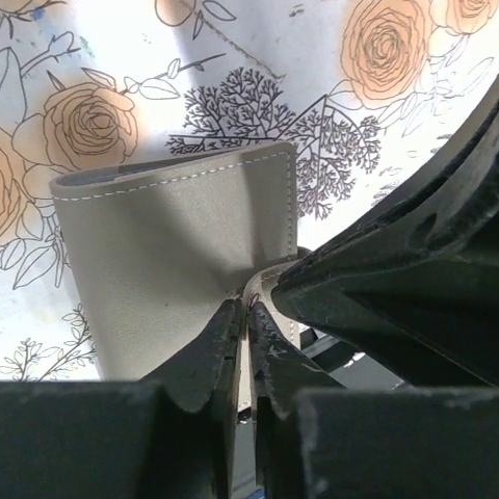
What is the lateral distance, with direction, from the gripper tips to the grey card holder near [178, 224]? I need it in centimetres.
1.9 cm to the left
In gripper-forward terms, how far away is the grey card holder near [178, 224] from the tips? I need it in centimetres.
1.1 cm
